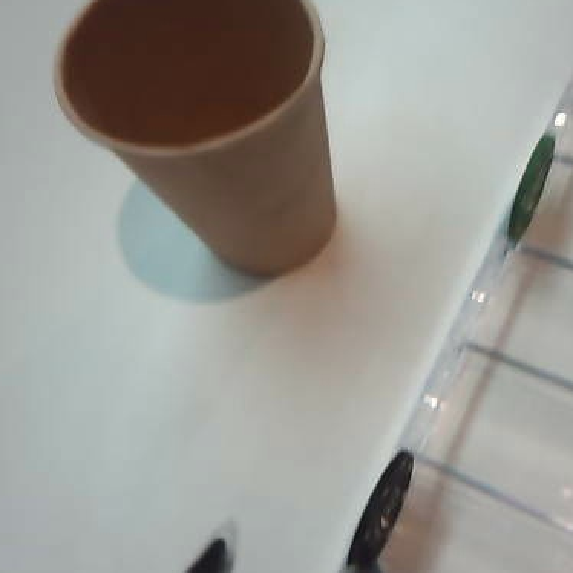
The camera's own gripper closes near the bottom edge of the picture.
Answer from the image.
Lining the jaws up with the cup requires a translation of 4.6 centimetres left and 3.4 centimetres up.
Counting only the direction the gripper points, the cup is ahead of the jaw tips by 16.5 centimetres.
